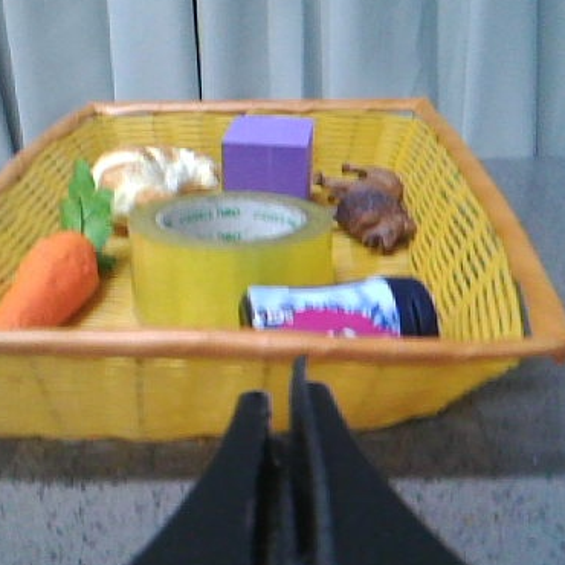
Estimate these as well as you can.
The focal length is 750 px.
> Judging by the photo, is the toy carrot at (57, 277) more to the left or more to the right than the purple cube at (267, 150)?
left
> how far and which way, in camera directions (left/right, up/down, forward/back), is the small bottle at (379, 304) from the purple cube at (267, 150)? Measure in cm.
right 4.7 cm, down 8.8 cm and back 20.5 cm
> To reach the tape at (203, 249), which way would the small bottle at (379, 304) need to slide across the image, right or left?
left
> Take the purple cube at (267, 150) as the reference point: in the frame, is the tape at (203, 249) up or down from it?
down
